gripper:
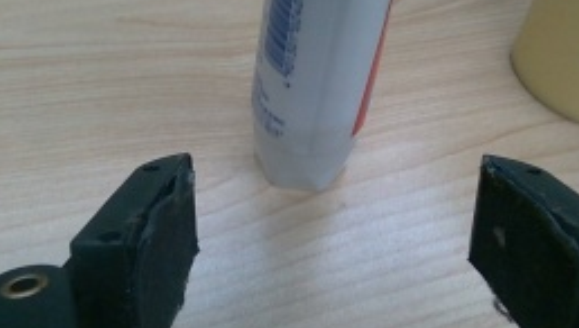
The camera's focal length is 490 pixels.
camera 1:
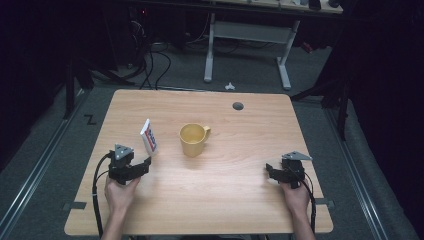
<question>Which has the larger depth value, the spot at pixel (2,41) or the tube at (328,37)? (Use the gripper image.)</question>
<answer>The spot at pixel (2,41).</answer>
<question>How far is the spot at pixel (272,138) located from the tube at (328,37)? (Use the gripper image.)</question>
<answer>43mm.</answer>
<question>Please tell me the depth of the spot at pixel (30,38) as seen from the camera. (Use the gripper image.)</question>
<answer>210mm.</answer>
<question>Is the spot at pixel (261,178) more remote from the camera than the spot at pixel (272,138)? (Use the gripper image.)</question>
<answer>Yes.</answer>
